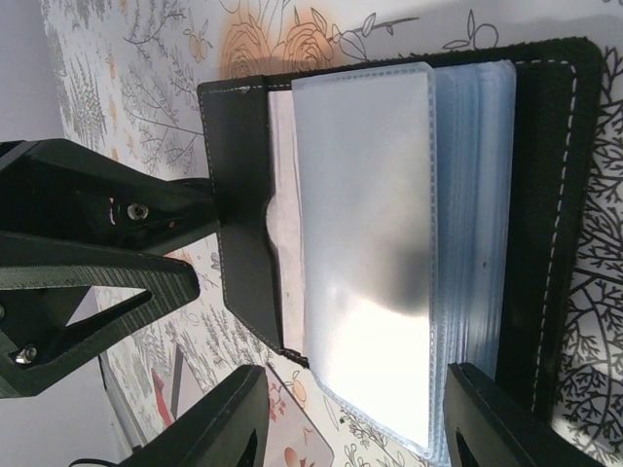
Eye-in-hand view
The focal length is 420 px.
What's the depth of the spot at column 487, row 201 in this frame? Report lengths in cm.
approx. 8.0 centimetres
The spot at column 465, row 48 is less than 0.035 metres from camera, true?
no
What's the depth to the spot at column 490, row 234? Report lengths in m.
approx. 0.081 metres
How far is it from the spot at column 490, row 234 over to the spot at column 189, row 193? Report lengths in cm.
approx. 13.7 centimetres
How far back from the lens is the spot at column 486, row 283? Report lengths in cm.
approx. 8.4 centimetres
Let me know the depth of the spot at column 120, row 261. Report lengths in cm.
approx. 14.6 centimetres
